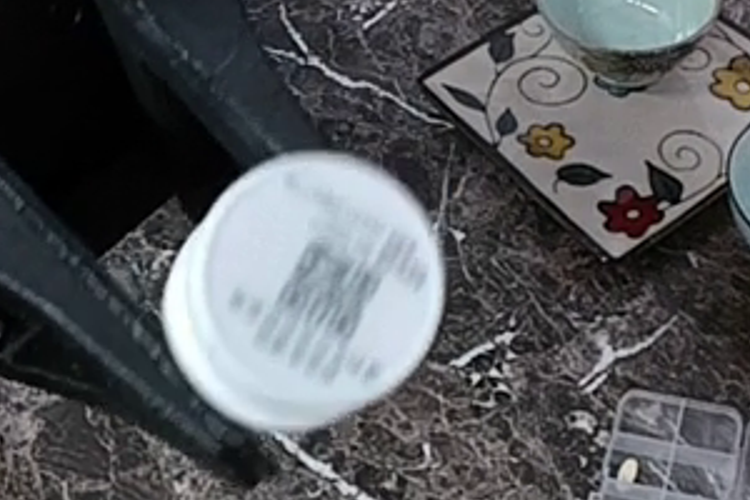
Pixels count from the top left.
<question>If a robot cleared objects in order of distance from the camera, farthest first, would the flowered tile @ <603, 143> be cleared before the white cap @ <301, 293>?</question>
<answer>yes</answer>
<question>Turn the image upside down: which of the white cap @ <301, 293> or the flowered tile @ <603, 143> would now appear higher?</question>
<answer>the white cap</answer>
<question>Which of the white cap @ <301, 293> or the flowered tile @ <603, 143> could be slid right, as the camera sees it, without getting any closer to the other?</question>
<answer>the flowered tile</answer>
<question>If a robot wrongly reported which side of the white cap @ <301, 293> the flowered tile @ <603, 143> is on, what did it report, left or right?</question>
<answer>left</answer>
